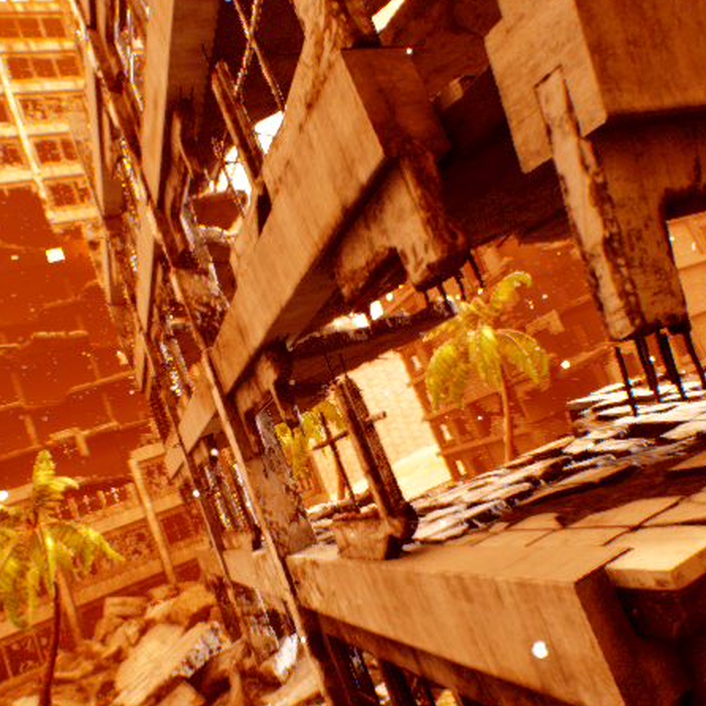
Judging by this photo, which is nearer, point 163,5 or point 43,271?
point 163,5

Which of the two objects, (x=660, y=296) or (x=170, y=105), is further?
(x=170, y=105)

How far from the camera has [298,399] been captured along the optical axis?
33.3ft

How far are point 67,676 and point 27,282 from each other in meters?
26.6

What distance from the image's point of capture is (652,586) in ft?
7.58

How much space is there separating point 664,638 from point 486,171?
2771 mm

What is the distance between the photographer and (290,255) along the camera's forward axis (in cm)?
409

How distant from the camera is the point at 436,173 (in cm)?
292

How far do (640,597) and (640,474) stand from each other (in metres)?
2.33

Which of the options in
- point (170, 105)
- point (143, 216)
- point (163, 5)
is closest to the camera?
point (163, 5)

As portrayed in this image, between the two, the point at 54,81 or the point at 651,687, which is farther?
the point at 54,81

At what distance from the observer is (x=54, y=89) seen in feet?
105

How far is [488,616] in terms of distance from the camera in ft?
9.85

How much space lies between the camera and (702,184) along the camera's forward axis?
2778 mm

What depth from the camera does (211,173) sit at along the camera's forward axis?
24.8 ft

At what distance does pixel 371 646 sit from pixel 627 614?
131 inches

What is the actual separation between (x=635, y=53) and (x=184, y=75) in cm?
463

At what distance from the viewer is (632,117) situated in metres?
2.44

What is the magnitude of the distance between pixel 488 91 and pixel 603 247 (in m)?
1.04

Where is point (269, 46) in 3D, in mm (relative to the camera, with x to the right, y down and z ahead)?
(-982, -3401, 6057)

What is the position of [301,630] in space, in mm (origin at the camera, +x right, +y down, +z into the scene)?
(-702, 3755, 6409)

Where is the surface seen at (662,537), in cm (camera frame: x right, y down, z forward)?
(154, 94, 264)

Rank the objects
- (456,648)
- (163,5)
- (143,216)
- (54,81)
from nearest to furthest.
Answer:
(456,648)
(163,5)
(143,216)
(54,81)
